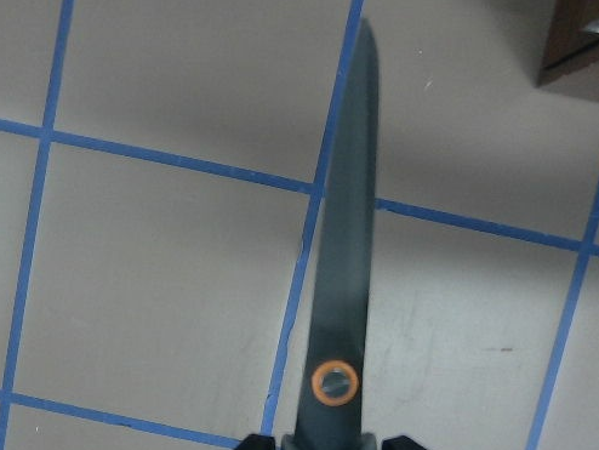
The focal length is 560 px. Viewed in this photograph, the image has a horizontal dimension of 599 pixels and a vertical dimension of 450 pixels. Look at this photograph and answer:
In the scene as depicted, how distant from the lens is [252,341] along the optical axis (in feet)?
1.635

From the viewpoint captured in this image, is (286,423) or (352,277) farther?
(286,423)

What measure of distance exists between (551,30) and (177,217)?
351mm

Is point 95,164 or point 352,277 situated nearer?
point 352,277

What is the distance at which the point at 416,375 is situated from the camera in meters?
0.502

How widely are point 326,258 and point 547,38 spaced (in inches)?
16.48

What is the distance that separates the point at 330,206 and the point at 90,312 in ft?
1.325

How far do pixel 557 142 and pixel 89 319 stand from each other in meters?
0.437

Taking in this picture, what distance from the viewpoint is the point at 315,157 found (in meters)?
0.487

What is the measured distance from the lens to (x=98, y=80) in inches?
18.98

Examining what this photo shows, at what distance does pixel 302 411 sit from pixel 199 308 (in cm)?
37.3

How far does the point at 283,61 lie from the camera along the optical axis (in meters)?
0.482

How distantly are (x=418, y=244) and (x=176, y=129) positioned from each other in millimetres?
233

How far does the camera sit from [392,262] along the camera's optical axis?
49.4cm

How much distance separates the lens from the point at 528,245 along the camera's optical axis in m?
0.494

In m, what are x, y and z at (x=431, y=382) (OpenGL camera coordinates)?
(0.118, -0.142, -0.502)

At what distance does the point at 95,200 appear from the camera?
1.605ft

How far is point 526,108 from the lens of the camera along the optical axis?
486 millimetres

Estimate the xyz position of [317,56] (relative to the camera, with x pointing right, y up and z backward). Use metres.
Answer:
(0.015, 0.142, -0.482)

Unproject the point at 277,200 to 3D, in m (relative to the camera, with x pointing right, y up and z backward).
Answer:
(-0.020, 0.021, -0.490)
